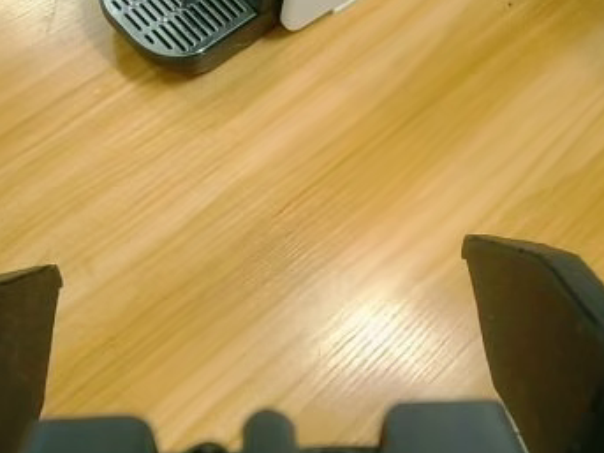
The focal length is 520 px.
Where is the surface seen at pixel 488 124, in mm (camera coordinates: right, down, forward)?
(128, -69, 391)

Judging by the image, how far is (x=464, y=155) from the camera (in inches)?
14.81

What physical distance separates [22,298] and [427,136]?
31.9 centimetres

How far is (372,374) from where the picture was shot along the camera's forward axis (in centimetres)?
30.1

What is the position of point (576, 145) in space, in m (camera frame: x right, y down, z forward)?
(0.192, -0.055, 0.400)

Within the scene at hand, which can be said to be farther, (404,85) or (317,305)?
(404,85)

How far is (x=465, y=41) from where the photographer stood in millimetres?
417

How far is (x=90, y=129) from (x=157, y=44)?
65 millimetres

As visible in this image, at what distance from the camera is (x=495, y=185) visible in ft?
1.220

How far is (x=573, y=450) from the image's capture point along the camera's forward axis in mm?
81

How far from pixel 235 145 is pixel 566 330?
279 mm

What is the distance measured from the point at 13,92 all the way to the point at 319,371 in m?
0.253

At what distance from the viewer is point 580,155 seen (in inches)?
15.62

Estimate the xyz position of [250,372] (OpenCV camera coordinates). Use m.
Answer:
(-0.028, 0.082, 0.286)

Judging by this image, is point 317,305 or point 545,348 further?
point 317,305

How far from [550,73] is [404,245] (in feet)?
0.617

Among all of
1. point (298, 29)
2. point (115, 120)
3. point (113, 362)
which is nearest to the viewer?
point (113, 362)

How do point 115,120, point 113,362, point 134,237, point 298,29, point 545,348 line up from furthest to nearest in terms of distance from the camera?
point 298,29 → point 115,120 → point 134,237 → point 113,362 → point 545,348

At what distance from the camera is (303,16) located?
0.374 m

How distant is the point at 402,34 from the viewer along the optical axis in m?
0.407

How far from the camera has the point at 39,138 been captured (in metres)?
0.315

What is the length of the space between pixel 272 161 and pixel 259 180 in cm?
1.6

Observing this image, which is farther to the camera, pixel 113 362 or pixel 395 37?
pixel 395 37
